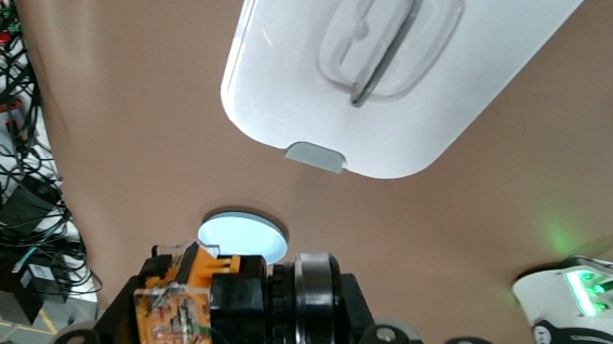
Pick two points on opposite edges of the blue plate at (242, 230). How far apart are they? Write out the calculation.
Actual span ≈ 18.2 cm
Opposite edges: (200, 225), (288, 241)
Apparent span = √((288 - 200)² + (241 - 225)²) = 89 px
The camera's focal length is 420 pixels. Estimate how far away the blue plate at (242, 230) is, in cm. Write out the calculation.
Distance = focal length × actual span / apparent span = 420 × 18.2 / 89 = 85.9 cm
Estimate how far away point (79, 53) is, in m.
0.59
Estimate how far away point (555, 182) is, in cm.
64.4
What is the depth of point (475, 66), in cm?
35.4
